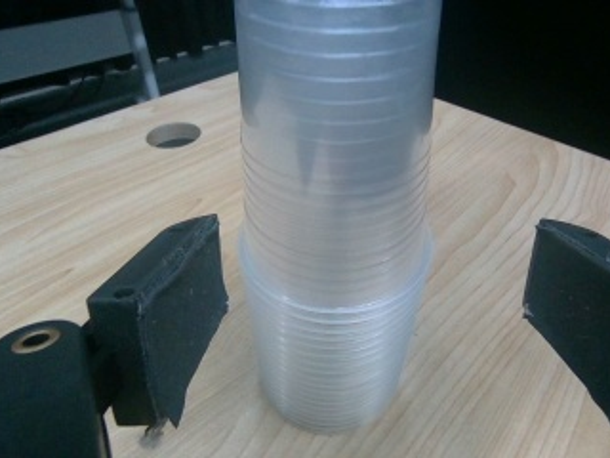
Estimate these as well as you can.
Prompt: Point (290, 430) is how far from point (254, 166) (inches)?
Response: 5.2 in.

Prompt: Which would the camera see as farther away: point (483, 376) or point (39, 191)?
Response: Point (39, 191).

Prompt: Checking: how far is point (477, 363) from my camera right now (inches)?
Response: 8.3 in.

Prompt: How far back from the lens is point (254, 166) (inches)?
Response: 4.7 in.

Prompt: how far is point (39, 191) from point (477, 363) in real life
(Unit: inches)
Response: 13.3 in.

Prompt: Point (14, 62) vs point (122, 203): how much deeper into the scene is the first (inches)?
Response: 42.4 in.

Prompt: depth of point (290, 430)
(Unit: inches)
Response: 7.5 in.

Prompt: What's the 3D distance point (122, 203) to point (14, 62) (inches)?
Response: 56.4 in.

